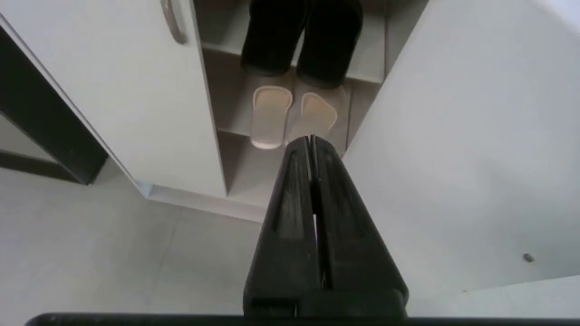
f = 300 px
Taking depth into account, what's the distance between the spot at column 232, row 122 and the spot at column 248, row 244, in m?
About 0.431 meters

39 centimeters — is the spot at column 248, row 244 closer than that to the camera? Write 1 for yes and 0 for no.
0

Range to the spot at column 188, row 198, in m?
About 0.957 meters

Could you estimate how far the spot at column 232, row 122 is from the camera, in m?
About 0.647 meters

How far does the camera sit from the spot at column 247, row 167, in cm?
About 85.1 centimeters

